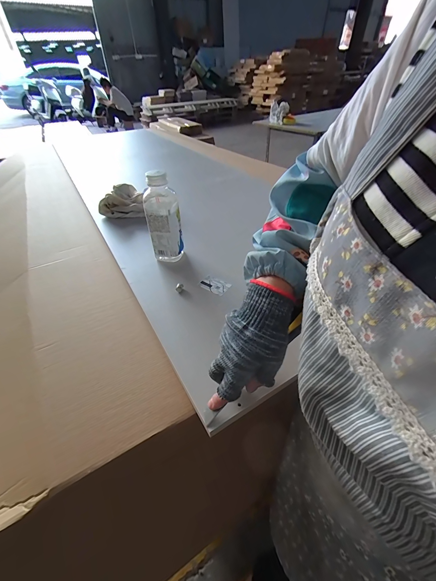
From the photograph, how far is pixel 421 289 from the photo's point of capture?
114 millimetres

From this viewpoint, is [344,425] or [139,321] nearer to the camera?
[344,425]

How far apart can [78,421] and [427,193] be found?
0.422m

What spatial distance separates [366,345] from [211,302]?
35.5 cm

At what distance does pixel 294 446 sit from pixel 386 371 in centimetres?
42.5

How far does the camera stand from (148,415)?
33.6cm

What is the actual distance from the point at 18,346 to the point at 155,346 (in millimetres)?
249

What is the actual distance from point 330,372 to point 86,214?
85.4 cm

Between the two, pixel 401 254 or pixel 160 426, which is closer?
pixel 401 254

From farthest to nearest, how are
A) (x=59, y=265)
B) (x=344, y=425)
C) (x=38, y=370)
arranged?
1. (x=59, y=265)
2. (x=38, y=370)
3. (x=344, y=425)

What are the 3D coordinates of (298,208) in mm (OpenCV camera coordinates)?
(101, -102, 314)

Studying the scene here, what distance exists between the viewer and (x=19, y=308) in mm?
505

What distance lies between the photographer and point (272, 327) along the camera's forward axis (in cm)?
27.8

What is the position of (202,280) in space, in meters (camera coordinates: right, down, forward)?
(-0.032, -0.021, 0.518)

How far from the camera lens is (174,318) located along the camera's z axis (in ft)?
1.526

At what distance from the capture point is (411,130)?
5.91 inches

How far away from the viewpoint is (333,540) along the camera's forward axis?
0.312 m

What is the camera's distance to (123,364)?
392mm

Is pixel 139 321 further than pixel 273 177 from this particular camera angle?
No

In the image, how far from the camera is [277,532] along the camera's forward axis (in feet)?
1.641

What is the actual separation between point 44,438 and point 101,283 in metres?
0.305

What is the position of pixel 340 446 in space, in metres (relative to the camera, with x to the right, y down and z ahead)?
(0.092, 0.118, 0.189)

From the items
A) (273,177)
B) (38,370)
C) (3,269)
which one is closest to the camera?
(38,370)
